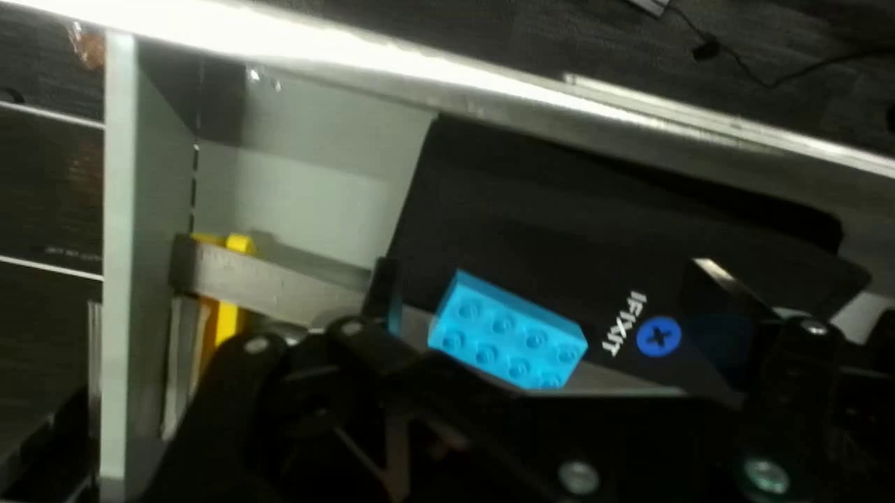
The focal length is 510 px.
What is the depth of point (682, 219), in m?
0.227
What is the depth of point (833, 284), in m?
0.232
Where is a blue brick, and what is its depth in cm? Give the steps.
Location: (495, 330)
Endpoints: (439, 306), (574, 367)
Apparent size = sqrt((574 - 439)^2 + (367 - 306)^2) = 148 px
Real size: about 6.8 cm
Distance = focal length * real size / apparent size = 510 * 6.8 / 148 = 23.4 cm
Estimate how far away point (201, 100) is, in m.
0.246
